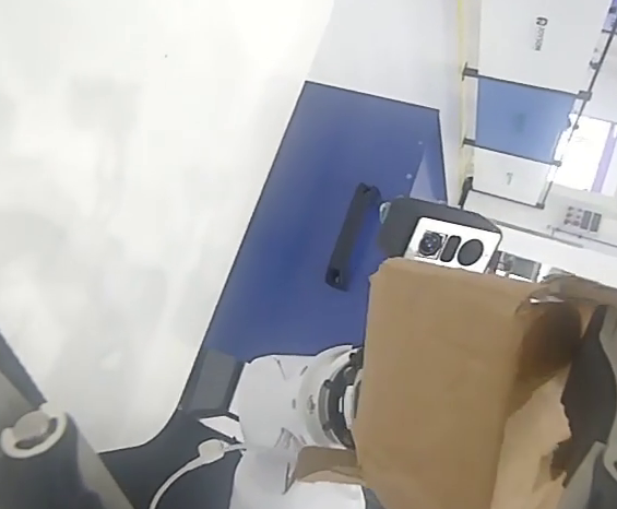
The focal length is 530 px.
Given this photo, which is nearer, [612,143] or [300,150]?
[300,150]

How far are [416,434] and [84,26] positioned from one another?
0.329 m

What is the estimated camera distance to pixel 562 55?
414.9cm

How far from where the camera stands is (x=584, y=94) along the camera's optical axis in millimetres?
4418

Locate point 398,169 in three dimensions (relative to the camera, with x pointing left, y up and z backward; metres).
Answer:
(-0.119, 0.112, -0.698)

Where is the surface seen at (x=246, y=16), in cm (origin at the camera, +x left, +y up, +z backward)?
(5.8, 22.3, -50.6)

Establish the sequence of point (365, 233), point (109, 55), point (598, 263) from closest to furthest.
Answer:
1. point (109, 55)
2. point (365, 233)
3. point (598, 263)

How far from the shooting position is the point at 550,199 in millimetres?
6278

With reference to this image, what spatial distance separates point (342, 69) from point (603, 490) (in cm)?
262.1

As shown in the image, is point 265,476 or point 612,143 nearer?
point 265,476

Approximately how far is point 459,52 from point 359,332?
4446 millimetres

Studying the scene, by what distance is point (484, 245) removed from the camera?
307mm

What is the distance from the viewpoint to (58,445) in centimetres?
7.8

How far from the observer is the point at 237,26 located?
0.499 meters

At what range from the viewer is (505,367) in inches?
5.03

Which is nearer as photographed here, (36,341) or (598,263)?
(36,341)

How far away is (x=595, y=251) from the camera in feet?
19.482

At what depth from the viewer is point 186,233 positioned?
1.701 feet

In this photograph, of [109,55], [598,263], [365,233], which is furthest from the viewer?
[598,263]

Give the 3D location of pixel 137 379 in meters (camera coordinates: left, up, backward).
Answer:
(0.166, -0.121, -0.509)

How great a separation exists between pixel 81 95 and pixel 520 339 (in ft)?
1.102

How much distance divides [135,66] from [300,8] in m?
0.266

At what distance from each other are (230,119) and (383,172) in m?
0.242
